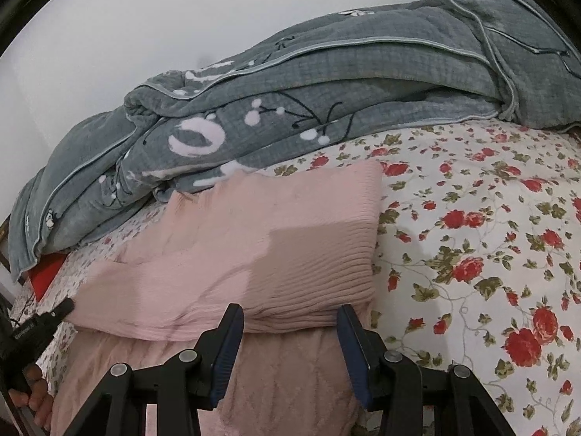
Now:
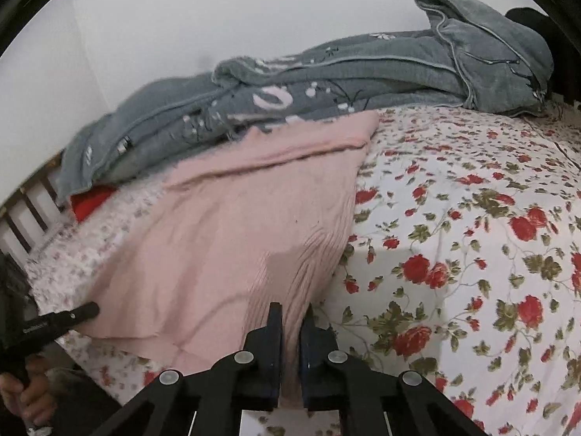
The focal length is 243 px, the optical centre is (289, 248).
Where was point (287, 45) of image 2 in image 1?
[228, 44]
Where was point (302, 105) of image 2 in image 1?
[242, 142]
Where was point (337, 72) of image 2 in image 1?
[293, 77]
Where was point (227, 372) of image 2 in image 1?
on the gripper
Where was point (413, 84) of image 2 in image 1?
[427, 84]
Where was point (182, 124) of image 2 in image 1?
[98, 188]
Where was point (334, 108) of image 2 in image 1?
[295, 139]
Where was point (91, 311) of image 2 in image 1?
moved
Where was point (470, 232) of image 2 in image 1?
out of view
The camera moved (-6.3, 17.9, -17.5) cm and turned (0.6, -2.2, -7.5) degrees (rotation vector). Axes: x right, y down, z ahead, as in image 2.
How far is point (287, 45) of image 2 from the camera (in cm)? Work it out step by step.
Match in image 1: (228, 44)
Lens distortion: too large to triangulate
Estimated depth ~ 62.9 cm
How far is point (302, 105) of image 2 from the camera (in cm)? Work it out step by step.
Match in image 1: (242, 142)
Lens distortion: too large to triangulate
Estimated depth ~ 48.7 cm
